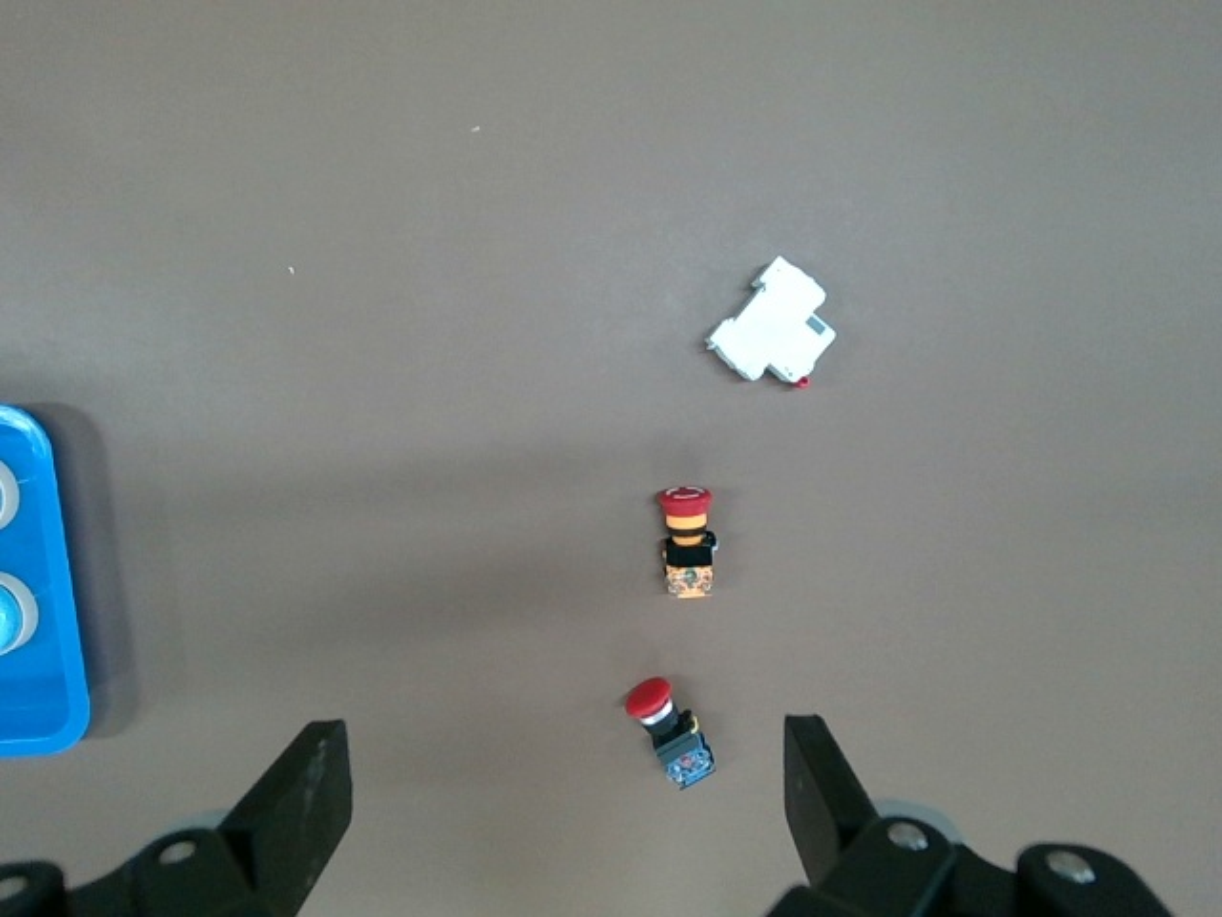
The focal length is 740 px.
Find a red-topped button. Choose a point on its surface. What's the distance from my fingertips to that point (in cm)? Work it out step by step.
Where the fingertips would meet: at (567, 730), depth ~ 16.4 cm
Red-topped button: at (646, 702), depth ~ 55.0 cm
Forward = object depth - fingertip depth = 55.0 - 16.4 = 38.6 cm
Right of the fingertips ~ 3.4 cm
Down from the fingertips ~ 11.9 cm
Total distance = sqrt(forward**2 + right**2 + down**2) = sqrt(38.6**2 + 3.4**2 + 11.9**2) = 40.5 cm
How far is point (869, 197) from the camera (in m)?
0.525
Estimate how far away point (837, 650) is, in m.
0.571
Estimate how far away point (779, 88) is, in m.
0.515
